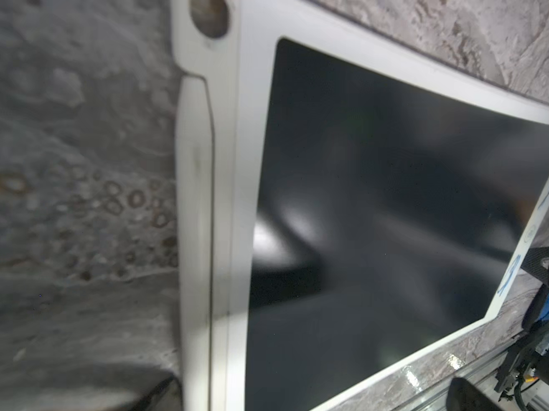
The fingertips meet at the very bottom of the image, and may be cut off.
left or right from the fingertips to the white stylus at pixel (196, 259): left
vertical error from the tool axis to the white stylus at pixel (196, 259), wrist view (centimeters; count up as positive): 5
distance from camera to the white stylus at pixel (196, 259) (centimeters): 8
